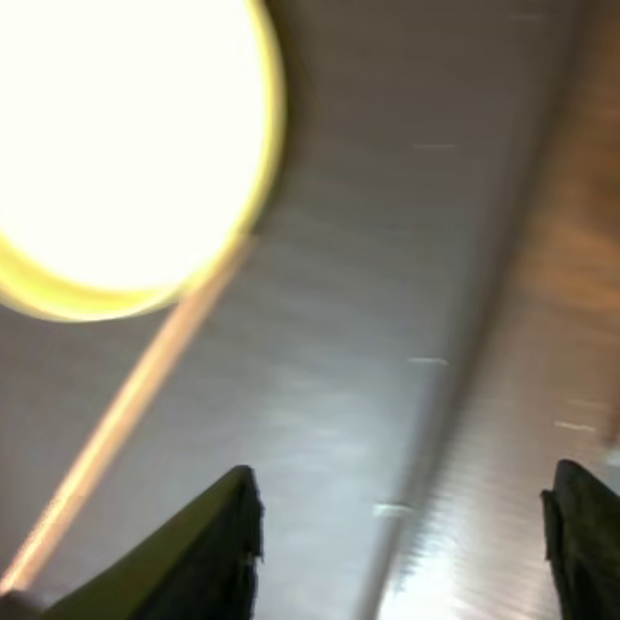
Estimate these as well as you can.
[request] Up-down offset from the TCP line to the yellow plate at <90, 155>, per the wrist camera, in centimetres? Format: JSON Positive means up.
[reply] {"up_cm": 2.5}
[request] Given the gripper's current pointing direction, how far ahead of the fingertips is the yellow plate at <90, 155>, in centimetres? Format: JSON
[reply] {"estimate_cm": 20.9}
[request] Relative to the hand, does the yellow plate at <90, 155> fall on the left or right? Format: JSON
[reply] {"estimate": "left"}
